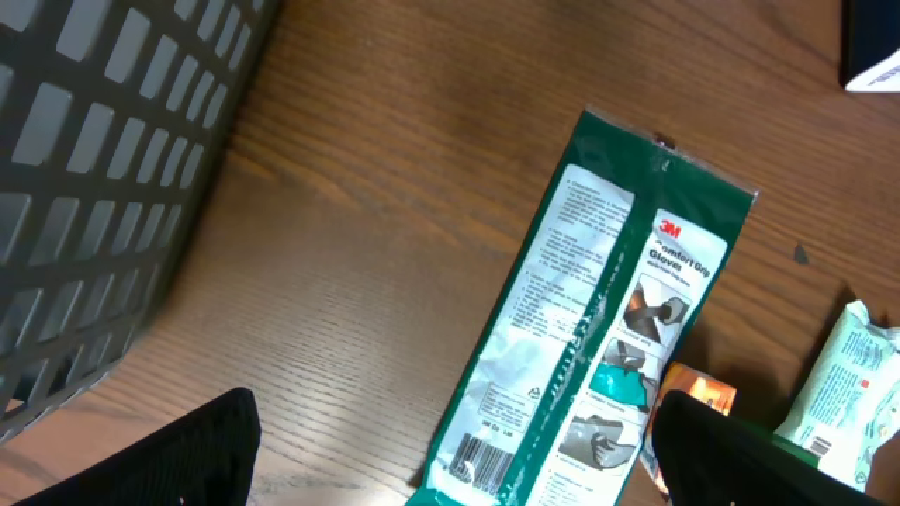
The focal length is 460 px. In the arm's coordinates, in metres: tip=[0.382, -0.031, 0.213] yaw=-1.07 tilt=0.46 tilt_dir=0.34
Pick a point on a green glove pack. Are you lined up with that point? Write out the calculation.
Green glove pack: at (639, 218)
Spot straight below the gripper: (425, 300)
Error right in the picture ≈ 0.145 m
Error up in the picture ≈ 0.059 m
Picture right, in the arm's axes = (cos(yaw), sin(yaw)) = (cos(-1.07), sin(-1.07)) = (0.480, -0.877)
Picture up, in the arm's axes = (-sin(yaw), cos(yaw)) = (0.877, 0.480)
Move = error right × picture right + error up × picture up = 0.145 × (0.480, -0.877) + 0.059 × (0.877, 0.480) = (0.121, -0.099) m
New position = tip + move = (0.382, -0.031) + (0.121, -0.099) = (0.503, -0.130) m
Length of the move = √(0.121² + (-0.099)²) = 0.156 m
Lined up (within 0.02 m)? 0.156 ≥ 0.02, so no
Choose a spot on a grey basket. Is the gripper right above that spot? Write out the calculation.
Grey basket: at (127, 69)
Spot straight below the gripper: (425, 300)
Error right in the picture ≈ -0.114 m
Error up in the picture ≈ 0.100 m
Picture right, in the arm's axes = (cos(yaw), sin(yaw)) = (cos(-1.07), sin(-1.07)) = (0.480, -0.877)
Picture up, in the arm's axes = (-sin(yaw), cos(yaw)) = (0.877, 0.480)
Move = error right × picture right + error up × picture up = -0.114 × (0.480, -0.877) + 0.100 × (0.877, 0.480) = (0.033, 0.148) m
New position = tip + move = (0.382, -0.031) + (0.033, 0.148) = (0.415, 0.117) m
Length of the move = √(0.033² + 0.148²) = 0.152 m
Lined up (within 0.02 m)? 0.152 ≥ 0.02, so no
